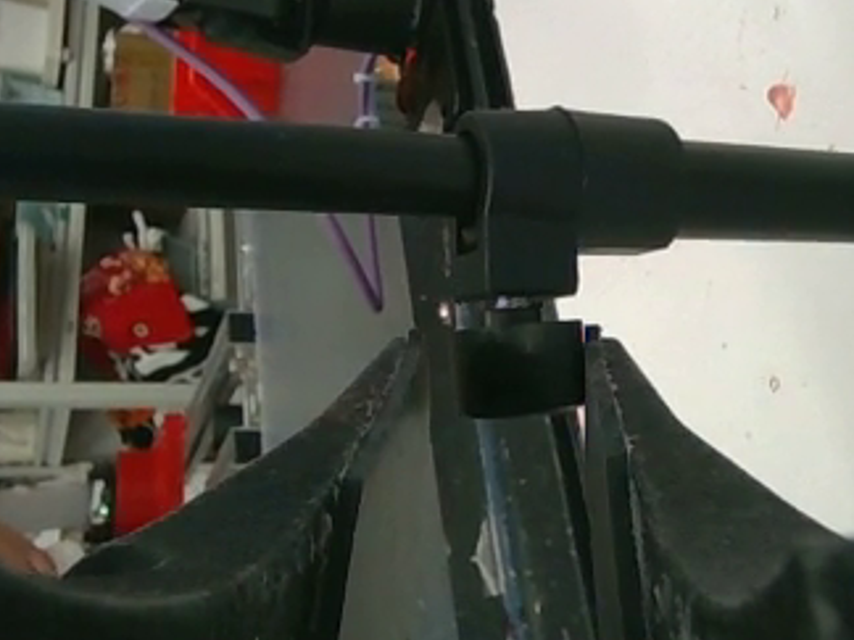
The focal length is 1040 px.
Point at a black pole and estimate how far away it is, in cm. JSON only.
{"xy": [96, 154], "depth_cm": 12.5}
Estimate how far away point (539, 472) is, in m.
0.445
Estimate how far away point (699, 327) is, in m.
0.348
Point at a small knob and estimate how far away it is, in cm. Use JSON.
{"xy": [523, 367], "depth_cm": 14.4}
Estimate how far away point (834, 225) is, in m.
0.171
